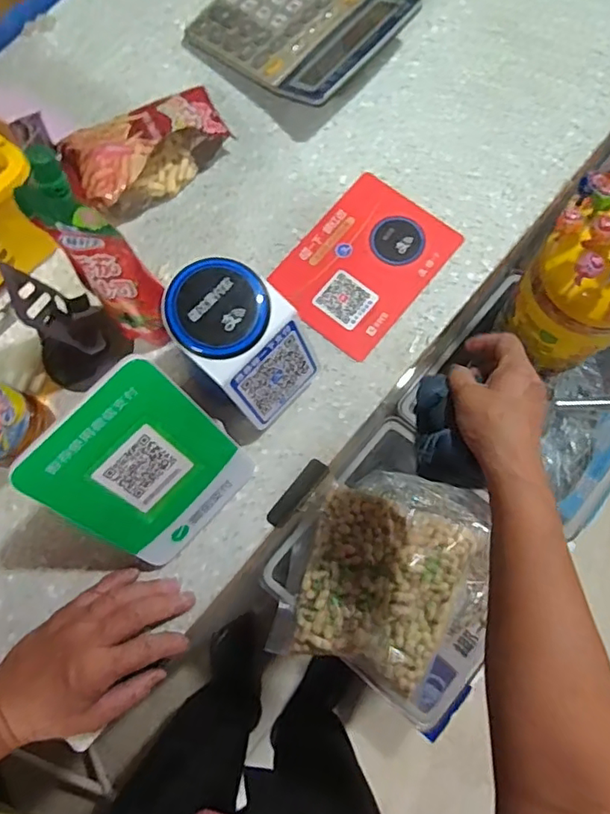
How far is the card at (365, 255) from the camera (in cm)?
51.6
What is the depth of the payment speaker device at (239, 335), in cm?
43.4
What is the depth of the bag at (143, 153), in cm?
52.6
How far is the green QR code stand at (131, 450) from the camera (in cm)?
40.2
